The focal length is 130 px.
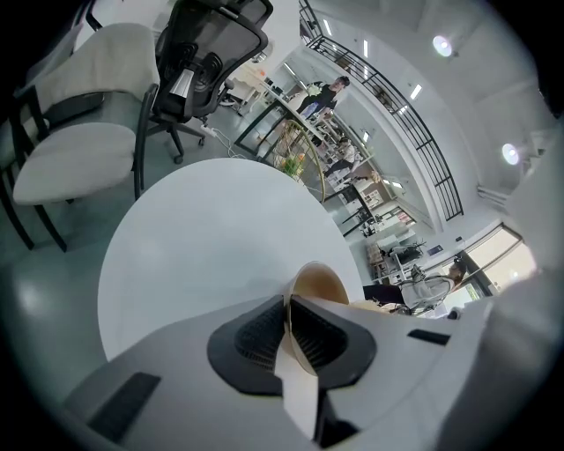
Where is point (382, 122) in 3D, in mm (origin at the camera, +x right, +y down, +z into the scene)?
(2790, -2948, 2636)

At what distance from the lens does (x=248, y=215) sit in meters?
0.172

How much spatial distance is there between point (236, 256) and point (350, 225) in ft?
12.343

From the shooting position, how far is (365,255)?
3385 mm

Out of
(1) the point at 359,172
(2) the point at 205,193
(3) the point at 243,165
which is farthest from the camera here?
(1) the point at 359,172

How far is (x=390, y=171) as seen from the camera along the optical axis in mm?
3579

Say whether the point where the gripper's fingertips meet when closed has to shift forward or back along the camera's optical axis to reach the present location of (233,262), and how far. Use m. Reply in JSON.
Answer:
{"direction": "forward", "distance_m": 0.022}

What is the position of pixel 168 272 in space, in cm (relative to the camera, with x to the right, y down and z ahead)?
(-9.3, 3.7, 8.5)

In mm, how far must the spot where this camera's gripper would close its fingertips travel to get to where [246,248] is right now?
72

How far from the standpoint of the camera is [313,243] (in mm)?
263

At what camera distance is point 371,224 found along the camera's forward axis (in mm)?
4186

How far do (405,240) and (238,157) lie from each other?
15.622ft

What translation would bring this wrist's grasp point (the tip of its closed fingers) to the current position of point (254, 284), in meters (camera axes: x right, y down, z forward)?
(-0.040, 0.010, 0.028)

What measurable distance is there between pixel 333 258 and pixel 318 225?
0.086 metres

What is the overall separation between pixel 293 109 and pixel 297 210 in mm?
1229

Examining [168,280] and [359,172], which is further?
[359,172]

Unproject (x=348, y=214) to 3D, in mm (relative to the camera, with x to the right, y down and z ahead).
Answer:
(2012, -402, 3875)

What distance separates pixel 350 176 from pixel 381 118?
1997 mm

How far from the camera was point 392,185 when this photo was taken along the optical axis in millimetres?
3975

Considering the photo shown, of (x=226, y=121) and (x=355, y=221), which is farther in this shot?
(x=355, y=221)

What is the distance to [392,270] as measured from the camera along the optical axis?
273.2cm

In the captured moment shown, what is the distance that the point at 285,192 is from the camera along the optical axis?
26.4 centimetres

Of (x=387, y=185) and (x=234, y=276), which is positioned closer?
(x=234, y=276)

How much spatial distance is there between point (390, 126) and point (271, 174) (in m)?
4.679

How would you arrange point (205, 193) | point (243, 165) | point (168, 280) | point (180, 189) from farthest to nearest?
1. point (243, 165)
2. point (205, 193)
3. point (180, 189)
4. point (168, 280)

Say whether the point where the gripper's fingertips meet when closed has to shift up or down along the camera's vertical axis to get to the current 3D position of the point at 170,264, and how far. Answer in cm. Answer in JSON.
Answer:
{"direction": "up", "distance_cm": 2.3}

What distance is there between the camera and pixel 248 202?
0.183m
